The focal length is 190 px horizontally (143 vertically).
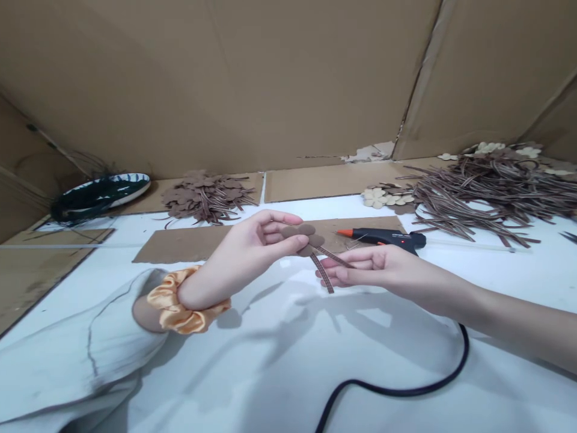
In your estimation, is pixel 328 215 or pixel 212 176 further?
pixel 212 176

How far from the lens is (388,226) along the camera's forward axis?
31.4 cm

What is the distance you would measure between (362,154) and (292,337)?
0.574 meters

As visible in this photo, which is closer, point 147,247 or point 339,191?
point 147,247

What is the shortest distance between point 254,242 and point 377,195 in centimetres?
28.4

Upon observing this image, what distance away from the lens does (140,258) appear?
0.327 m

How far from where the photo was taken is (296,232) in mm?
203

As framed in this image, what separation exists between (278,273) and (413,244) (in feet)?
0.628

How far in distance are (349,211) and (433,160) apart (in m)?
0.333

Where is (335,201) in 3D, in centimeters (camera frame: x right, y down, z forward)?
(9.5, -4.2, 38.7)

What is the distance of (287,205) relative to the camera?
0.392 meters

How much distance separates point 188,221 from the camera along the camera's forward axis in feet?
1.274

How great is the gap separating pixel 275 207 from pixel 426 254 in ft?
0.910

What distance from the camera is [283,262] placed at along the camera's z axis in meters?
0.283

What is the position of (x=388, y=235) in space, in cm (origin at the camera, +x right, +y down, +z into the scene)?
(14.4, 3.7, 26.8)

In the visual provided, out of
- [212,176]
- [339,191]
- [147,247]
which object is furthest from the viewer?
[212,176]

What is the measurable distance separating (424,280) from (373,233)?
0.136 meters

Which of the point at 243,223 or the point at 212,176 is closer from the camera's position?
the point at 243,223

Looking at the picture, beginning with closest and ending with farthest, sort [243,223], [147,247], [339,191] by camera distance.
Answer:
[243,223]
[147,247]
[339,191]

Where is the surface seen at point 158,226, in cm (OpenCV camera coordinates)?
(-24.2, 2.6, 38.8)

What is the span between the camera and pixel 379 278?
0.162 metres

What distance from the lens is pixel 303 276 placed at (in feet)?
0.852

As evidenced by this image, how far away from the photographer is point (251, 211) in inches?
15.39
